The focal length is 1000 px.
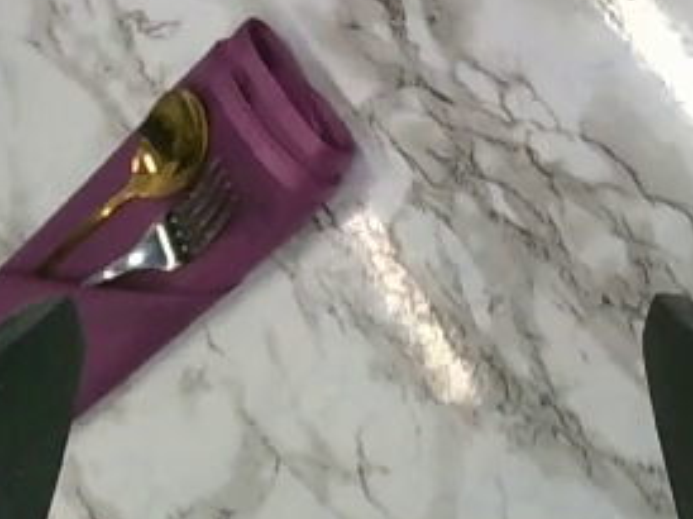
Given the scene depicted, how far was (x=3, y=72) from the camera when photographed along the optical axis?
508mm

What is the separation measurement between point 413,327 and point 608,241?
85 millimetres

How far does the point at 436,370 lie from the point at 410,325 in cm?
2.1

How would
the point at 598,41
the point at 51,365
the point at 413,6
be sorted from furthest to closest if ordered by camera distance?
the point at 413,6 → the point at 598,41 → the point at 51,365

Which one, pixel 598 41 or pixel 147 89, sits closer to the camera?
pixel 598 41

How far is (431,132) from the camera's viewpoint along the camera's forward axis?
40.0 centimetres

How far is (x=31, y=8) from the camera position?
19.79 inches

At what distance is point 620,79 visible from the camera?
0.366 metres

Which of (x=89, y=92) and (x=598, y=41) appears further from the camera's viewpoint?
(x=89, y=92)

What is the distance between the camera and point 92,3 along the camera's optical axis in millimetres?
485

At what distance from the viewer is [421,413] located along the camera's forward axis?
0.394 meters

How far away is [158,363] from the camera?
0.452 m

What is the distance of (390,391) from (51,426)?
0.877 feet

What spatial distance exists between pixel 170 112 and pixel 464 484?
0.193 metres

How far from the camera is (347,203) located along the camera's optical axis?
1.360 feet

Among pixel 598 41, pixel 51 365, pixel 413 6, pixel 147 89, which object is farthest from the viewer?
pixel 147 89

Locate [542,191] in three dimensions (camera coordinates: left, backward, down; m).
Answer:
(-0.075, -0.377, -0.026)

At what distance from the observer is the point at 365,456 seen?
1.325 feet

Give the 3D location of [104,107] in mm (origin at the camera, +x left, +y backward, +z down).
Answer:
(115, -477, -73)

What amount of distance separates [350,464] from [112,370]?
11.8cm

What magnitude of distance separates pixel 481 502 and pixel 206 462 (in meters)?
0.125

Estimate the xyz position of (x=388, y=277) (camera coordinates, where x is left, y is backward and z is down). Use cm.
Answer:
(-1.7, -40.4, 0.7)

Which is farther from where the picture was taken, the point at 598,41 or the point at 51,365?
the point at 598,41
